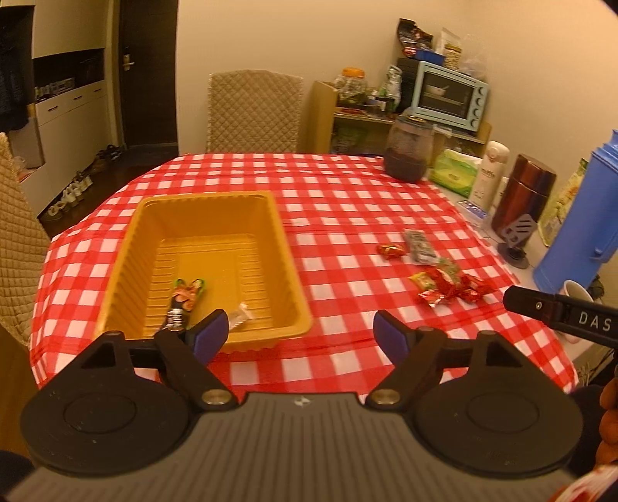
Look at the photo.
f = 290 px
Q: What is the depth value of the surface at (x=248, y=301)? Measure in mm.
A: 360 mm.
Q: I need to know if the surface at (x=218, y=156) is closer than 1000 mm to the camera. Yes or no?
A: Yes.
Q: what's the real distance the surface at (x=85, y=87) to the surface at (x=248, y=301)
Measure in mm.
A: 2923 mm.
